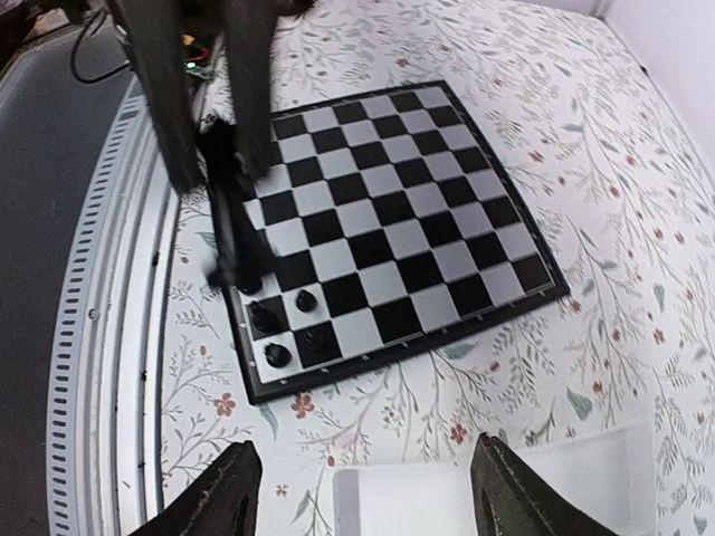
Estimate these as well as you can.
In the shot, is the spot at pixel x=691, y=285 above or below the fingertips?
The spot at pixel x=691, y=285 appears above the fingertips in the shot.
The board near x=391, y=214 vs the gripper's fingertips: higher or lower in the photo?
The board near x=391, y=214 is higher in the photo.
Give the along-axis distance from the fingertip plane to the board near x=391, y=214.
Around 25.2 centimeters forward.
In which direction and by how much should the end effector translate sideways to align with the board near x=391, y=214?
2.8 centimeters right to line up with the board near x=391, y=214.
